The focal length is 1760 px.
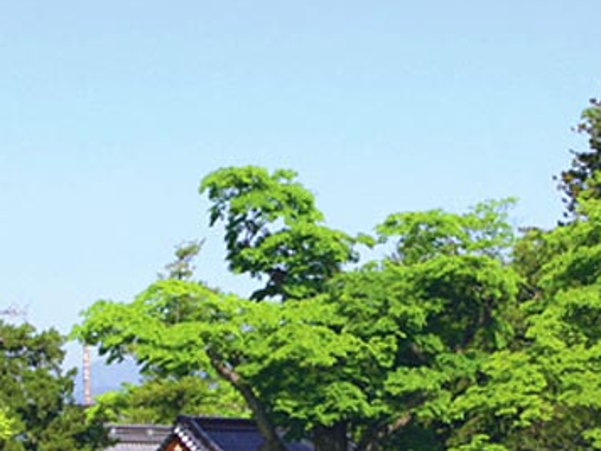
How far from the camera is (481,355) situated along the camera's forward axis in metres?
52.8

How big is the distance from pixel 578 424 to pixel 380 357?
7546 millimetres

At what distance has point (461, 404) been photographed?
46.2m

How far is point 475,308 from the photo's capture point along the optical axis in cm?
5318

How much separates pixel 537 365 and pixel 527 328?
2.81 meters

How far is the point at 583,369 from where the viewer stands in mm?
42752

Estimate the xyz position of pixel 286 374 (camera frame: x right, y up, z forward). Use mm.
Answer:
(-415, -4306, 50797)

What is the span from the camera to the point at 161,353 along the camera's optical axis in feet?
164

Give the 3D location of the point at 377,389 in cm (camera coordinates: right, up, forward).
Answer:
(229, -487, 5211)

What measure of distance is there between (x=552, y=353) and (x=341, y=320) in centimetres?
839

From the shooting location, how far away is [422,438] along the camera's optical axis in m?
54.2

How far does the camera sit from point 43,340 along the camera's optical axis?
4979 centimetres

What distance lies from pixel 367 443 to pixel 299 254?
20.1ft

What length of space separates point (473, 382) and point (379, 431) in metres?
3.96

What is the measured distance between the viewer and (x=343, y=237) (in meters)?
54.1

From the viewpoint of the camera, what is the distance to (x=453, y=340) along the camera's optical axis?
53.5 meters

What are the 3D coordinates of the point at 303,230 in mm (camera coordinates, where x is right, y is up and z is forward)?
(79, -159, 53125)

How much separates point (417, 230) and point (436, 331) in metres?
3.13
